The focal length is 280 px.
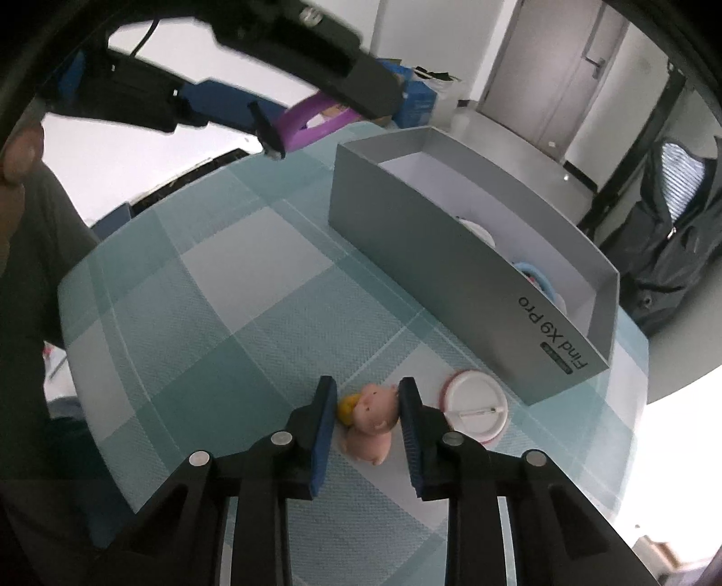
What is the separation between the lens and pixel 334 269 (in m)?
0.17

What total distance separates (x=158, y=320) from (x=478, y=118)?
2.43 m

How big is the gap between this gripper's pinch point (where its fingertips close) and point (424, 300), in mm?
63

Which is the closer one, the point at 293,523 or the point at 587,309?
the point at 293,523

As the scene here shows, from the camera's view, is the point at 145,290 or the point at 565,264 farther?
the point at 565,264

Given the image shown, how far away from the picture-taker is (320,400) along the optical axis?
10.0 cm

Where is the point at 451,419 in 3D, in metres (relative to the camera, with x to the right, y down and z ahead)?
(0.042, 0.053, 0.128)

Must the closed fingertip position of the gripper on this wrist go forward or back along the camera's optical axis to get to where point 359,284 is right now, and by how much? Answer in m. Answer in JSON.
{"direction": "forward", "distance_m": 0.036}

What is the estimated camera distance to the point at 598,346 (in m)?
0.11

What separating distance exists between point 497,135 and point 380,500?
2.21 metres

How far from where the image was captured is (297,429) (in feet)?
0.27

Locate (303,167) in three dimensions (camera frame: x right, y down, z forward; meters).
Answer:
(-0.059, -0.131, 0.219)

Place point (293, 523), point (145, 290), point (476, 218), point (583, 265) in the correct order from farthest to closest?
point (476, 218)
point (583, 265)
point (145, 290)
point (293, 523)

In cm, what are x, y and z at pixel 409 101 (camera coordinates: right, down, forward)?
(17.7, -92.2, 94.1)

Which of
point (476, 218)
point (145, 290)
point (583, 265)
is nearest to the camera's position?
point (145, 290)

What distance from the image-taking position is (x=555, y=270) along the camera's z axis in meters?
0.17

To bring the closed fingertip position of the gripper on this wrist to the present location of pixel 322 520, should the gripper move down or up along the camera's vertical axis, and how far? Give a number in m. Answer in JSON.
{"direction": "down", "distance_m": 0.055}

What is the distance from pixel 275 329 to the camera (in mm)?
141

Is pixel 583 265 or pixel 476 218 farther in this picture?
pixel 476 218

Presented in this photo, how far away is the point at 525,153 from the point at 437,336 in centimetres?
207.7

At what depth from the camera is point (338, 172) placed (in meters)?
0.15

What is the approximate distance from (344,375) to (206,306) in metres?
0.09

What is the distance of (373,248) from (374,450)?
11.5 cm

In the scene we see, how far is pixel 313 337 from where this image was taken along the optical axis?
0.14m

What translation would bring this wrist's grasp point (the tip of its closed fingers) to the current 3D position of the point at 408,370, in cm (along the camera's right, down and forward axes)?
(2.0, -0.7, 1.4)

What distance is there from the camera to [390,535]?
3.82 inches

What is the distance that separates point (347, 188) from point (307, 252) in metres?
0.05
